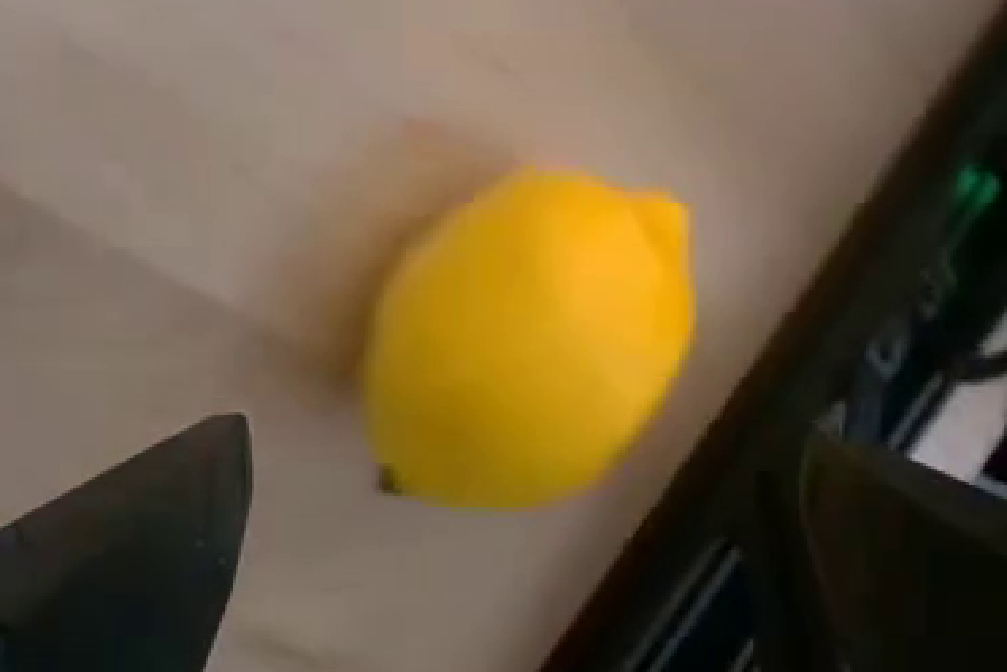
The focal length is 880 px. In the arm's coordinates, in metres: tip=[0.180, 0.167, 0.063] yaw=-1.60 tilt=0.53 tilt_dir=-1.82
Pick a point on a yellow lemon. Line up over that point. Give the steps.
Yellow lemon: pixel (537, 304)
Spot straight below the gripper: (306, 235)
Gap right in the image ≈ 0.028 m
Gap up in the image ≈ -0.004 m
Image right, in the arm's axes = (cos(yaw), sin(yaw)) = (cos(-1.60), sin(-1.60)) = (-0.029, -1.000)
Image up, in the arm's axes = (-sin(yaw), cos(yaw)) = (1.000, -0.029)
Move = gap right × image right + gap up × image up = 0.028 × (-0.029, -1.000) + (-0.004) × (1.000, -0.029) = (-0.005, -0.028) m
Goal = tip + move = (0.180, 0.167) + (-0.005, -0.028) = (0.175, 0.139) m
Length of the move = √((-0.005)² + (-0.028)²) = 0.028 m
Lined up before the move (within 0.02 m)? 0.028 ≥ 0.02, so no
